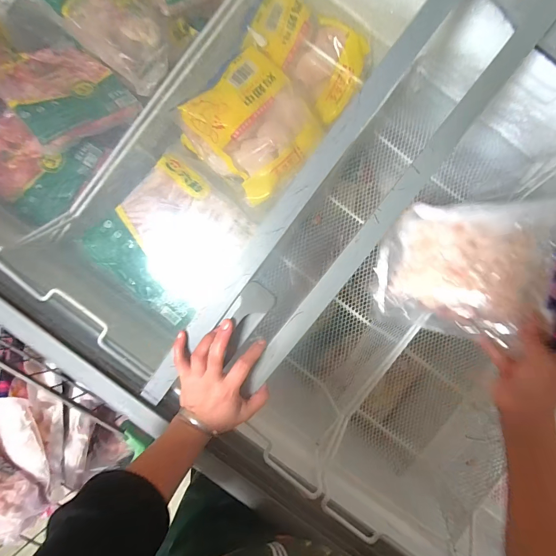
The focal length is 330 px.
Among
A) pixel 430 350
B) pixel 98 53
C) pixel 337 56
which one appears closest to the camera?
pixel 98 53

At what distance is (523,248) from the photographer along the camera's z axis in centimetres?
40.1

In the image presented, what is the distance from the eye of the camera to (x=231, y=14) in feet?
1.832

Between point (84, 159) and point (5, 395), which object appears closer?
point (5, 395)

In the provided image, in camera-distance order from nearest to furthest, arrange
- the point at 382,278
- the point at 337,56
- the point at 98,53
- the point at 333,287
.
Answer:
the point at 333,287 < the point at 382,278 < the point at 98,53 < the point at 337,56

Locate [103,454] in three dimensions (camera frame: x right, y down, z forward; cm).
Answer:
(-31.5, 31.9, 60.3)

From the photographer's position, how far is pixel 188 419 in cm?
42.9

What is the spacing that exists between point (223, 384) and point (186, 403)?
0.228ft

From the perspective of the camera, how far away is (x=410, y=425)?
0.885 metres

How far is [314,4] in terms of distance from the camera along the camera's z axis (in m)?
0.575

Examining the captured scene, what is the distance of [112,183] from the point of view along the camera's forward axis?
55.9 centimetres

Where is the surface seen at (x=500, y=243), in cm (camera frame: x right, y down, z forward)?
(27.4, -4.2, 41.0)

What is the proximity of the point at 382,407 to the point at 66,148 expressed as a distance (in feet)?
3.085

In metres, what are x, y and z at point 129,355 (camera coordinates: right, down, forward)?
(-0.214, 0.112, 0.480)

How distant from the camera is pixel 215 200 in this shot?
0.601 metres

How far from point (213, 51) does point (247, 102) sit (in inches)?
4.61

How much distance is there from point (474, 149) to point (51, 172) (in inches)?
30.87

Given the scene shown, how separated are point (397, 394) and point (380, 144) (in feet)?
2.117

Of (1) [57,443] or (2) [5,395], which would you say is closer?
(2) [5,395]

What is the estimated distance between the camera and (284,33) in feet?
1.906

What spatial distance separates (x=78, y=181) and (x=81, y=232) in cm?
10.1

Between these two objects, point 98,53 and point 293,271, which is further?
point 293,271

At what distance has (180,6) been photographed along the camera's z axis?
22.18 inches
